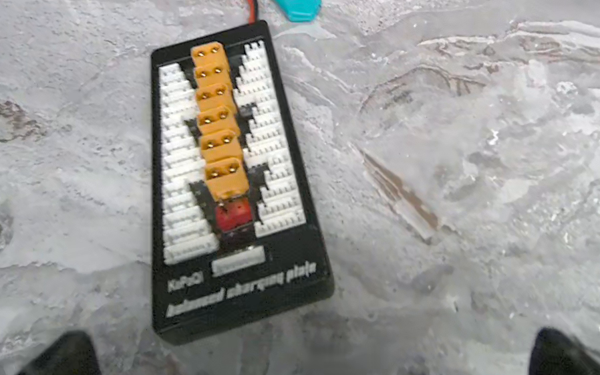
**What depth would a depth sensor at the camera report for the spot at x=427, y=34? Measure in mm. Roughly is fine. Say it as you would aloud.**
two hundred forty-six millimetres

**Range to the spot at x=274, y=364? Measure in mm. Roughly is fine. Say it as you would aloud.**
one hundred seventy-eight millimetres

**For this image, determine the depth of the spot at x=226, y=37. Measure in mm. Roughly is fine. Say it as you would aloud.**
two hundred forty-three millimetres

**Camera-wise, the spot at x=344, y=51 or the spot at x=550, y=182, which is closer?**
the spot at x=550, y=182

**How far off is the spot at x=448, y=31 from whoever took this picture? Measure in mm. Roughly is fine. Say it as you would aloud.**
two hundred forty-five millimetres

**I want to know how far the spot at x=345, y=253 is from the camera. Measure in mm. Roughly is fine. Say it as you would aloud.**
one hundred ninety-four millimetres

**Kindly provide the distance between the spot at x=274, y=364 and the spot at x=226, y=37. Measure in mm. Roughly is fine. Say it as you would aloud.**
one hundred fifty-six millimetres

